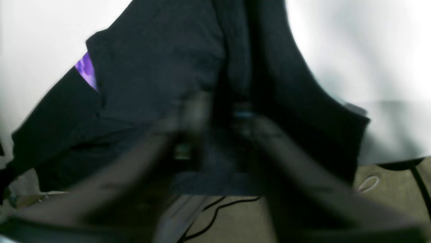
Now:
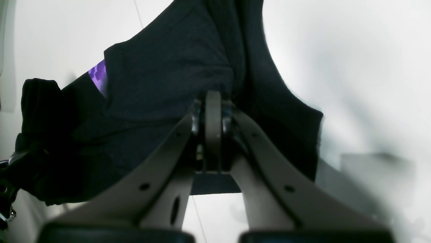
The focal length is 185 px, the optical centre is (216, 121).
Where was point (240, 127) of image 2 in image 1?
on the gripper
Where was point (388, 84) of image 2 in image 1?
out of view
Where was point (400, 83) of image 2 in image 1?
out of view
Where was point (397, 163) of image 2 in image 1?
out of view
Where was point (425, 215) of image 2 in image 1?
out of view
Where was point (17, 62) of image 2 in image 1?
out of view
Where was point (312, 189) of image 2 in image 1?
on the gripper
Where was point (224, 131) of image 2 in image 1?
moved
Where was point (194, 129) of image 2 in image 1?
on the gripper
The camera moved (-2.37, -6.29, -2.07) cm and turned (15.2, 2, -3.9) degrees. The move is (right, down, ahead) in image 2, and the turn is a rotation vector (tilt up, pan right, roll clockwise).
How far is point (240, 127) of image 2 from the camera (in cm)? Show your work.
In image 1: it moves with the camera, so can't triangulate
Estimated depth ≈ 9.0 cm
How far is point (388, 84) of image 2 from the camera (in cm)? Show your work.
In image 1: out of view, so can't triangulate
Estimated depth ≈ 13.1 cm
